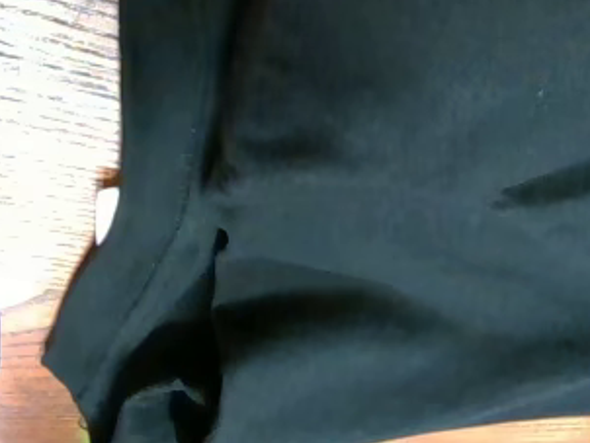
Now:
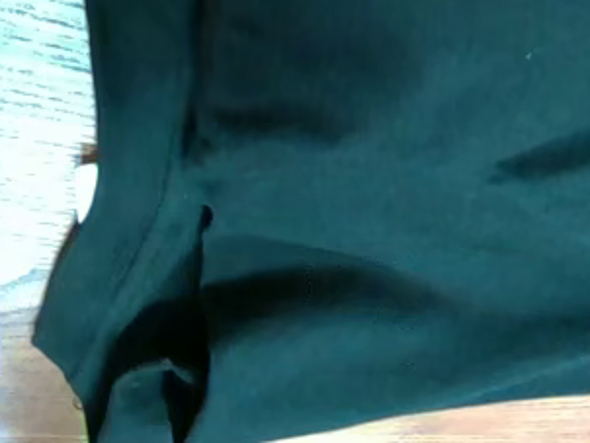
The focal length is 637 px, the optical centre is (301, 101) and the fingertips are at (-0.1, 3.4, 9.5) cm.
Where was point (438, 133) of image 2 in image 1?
[450, 163]
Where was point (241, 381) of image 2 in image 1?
[251, 402]
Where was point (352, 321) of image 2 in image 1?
[360, 342]
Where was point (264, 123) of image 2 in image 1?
[288, 153]
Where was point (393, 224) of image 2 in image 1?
[402, 248]
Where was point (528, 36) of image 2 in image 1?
[541, 73]
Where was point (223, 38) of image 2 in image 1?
[255, 71]
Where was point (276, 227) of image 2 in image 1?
[289, 250]
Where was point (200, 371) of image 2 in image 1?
[211, 392]
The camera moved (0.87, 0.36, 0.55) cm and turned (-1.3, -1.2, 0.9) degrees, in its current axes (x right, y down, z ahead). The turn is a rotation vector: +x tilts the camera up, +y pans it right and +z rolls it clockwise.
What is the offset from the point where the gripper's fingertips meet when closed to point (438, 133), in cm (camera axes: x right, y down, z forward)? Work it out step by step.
Match in image 1: (450, 163)
Lens distortion: small
Corrected for the turn = (450, 163) rotated by (1.3, 1.2, -0.9) degrees = (465, 146)
Shift in x = 465 - 438 = 27 px
Pixels from centre = 465 - 301 = 164 px
Depth = (focal length * move right - pixels from centre * move ahead) / shift = (637 * 0.87 - 164 * 0.55) / 27 = (554.19 - 90.2) / 27 = 463.99 / 27 = 17.2 cm
Right of the camera = (x - centre x) * depth / focal length = (438 - 301) * 17.2 / 637 = 3.7 cm
Down from the camera = (y - centre y) * depth / focal length = (133 - 101) * 17.2 / 637 = 0.9 cm
Offset = (right, down, depth) - fingertips = (3.7, 0.9, 17.2) - (-0.1, 3.4, 9.5) = (3.8, -2.5, 7.7) cm
Between the fingers? no
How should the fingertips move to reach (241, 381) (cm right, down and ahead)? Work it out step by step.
Match in image 1: (251, 402)
Lens distortion: small
Corrected for the turn = (251, 402) rotated by (1.3, 1.2, -0.9) degrees = (269, 385)
Shift in x = 269 - 241 = 28 px
Pixels from centre = 269 - 301 = -32 px
Depth = (focal length * move right - pixels from centre * move ahead) / shift = (637 * 0.87 - (-32) * 0.55) / 28 = (554.19 - (-17.6)) / 28 = 571.79 / 28 = 20.4 cm
Right of the camera = (x - centre x) * depth / focal length = (241 - 301) * 20.4 / 637 = -1.9 cm
Down from the camera = (y - centre y) * depth / focal length = (381 - 101) * 20.4 / 637 = 9.0 cm
Offset = (right, down, depth) - fingertips = (-1.9, 9.0, 20.4) - (-0.1, 3.4, 9.5) = (-1.8, 5.6, 10.9) cm
Between the fingers? no
